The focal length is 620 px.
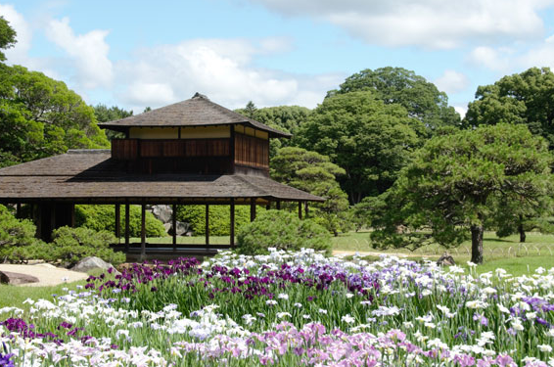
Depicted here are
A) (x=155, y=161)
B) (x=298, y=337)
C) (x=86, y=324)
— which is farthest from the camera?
(x=155, y=161)

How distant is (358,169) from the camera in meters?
51.8

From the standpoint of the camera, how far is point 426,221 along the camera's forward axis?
19034mm

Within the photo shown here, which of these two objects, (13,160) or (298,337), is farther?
(13,160)

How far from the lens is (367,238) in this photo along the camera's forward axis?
1372 inches

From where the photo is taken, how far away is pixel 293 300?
7.42 m

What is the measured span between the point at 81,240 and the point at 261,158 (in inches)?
359

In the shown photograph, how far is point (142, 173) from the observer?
81.6 feet

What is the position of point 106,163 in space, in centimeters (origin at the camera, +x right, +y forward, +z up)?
(-715, 2631, 82)

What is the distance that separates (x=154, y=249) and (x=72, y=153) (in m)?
6.46

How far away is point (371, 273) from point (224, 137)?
16771mm

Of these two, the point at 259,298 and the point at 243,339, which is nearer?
the point at 243,339

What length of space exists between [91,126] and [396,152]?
24.8 metres

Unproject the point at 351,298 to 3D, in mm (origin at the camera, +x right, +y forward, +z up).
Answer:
(907, 7521, -1397)

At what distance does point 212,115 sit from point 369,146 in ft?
94.4

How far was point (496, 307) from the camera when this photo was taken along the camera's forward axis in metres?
6.42

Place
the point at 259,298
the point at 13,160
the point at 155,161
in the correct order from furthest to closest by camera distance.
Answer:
the point at 13,160 > the point at 155,161 > the point at 259,298

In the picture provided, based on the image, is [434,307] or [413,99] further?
[413,99]

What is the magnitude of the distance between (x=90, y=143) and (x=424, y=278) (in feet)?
102

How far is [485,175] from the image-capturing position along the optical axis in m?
18.1

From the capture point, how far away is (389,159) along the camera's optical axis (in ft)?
168

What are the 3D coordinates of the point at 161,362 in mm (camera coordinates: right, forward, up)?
(-742, 4061, -1157)

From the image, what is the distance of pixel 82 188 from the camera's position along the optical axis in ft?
76.3
